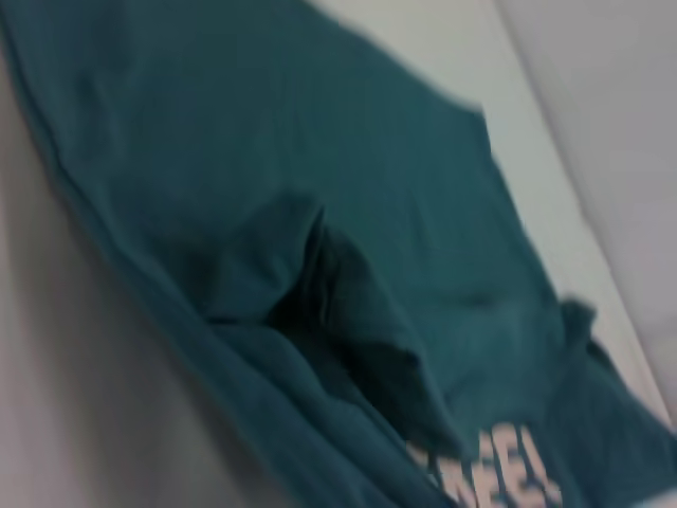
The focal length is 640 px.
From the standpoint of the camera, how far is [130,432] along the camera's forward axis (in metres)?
0.227

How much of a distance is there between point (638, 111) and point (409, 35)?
1.301ft

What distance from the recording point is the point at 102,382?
22.7 centimetres

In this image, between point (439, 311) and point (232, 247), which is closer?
point (232, 247)

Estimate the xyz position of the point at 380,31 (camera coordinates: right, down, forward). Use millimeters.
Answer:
(45, -209, 596)

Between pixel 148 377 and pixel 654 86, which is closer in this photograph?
pixel 148 377

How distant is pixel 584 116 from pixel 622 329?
31.6 centimetres

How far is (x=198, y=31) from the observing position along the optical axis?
1.204ft

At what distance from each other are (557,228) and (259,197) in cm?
53.1

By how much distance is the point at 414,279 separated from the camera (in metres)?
0.444

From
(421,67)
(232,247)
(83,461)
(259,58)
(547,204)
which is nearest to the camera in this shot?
(83,461)

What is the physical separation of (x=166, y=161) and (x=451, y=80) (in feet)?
1.540

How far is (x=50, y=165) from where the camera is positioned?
0.249m

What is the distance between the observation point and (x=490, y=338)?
0.476 m

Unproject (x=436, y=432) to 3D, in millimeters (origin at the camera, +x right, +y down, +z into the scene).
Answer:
(59, 98, 362)

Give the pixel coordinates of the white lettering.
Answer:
(498, 466)

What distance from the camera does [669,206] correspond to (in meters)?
0.829

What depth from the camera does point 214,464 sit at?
0.249 metres
